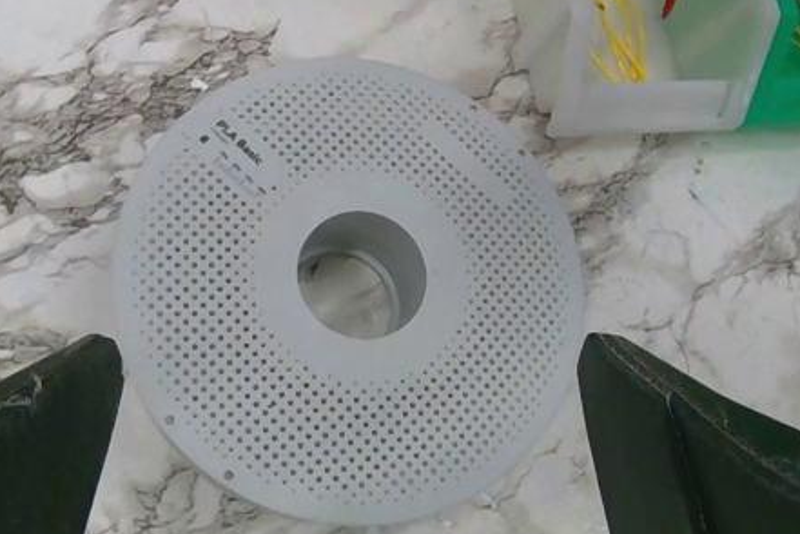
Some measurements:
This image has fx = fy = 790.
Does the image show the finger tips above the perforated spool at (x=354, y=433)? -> yes
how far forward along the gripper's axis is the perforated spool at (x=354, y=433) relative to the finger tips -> 6.2 cm
